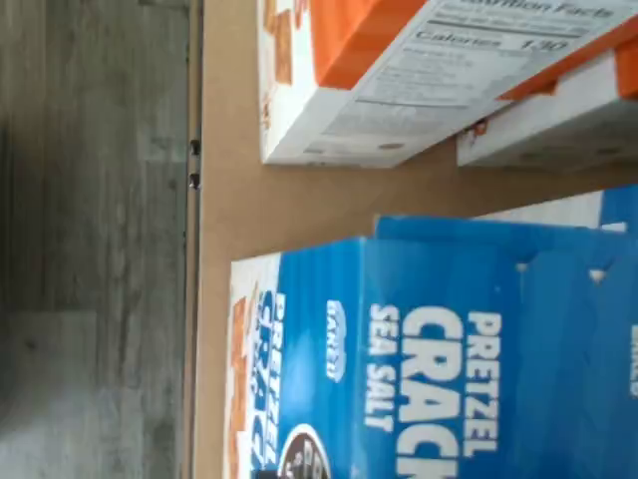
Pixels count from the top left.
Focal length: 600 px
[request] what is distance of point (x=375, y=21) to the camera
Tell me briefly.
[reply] It's roughly 5.7 inches from the lens.
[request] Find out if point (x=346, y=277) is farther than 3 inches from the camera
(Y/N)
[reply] Y
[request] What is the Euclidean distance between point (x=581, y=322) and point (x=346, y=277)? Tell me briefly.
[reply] roughly 1.8 inches
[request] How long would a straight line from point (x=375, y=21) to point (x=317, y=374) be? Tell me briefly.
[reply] Roughly 3.3 inches.
